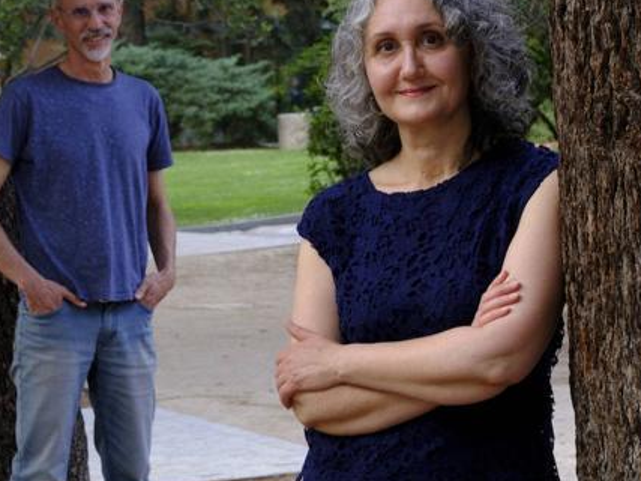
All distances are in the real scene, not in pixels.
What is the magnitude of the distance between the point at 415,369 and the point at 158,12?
3697 centimetres

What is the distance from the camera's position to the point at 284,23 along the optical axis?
39348 millimetres

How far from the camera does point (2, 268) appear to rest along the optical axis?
16.6ft

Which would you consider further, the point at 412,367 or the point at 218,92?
the point at 218,92

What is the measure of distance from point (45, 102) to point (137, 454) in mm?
1015

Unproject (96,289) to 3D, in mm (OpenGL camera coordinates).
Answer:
(-610, -133, -5073)

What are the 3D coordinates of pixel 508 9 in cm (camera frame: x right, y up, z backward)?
(33, 41, -331)

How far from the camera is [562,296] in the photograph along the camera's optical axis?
304 cm

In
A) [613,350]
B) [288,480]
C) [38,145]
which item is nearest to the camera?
[613,350]

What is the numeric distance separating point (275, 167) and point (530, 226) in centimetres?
2995

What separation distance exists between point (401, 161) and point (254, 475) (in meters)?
4.78

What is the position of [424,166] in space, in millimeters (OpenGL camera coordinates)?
(180, 129, -3249)

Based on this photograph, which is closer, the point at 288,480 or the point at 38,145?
the point at 38,145

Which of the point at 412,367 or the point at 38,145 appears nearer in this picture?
the point at 412,367

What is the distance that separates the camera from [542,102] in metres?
14.6

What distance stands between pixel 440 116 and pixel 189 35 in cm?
3971

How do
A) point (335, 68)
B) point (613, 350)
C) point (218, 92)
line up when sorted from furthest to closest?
point (218, 92) → point (335, 68) → point (613, 350)

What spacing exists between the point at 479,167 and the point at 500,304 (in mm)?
332

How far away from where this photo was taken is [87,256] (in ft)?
16.7

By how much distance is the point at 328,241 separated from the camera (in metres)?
3.28

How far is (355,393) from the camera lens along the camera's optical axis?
3.09 metres

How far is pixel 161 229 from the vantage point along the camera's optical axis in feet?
18.4

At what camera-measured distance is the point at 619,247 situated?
2850mm
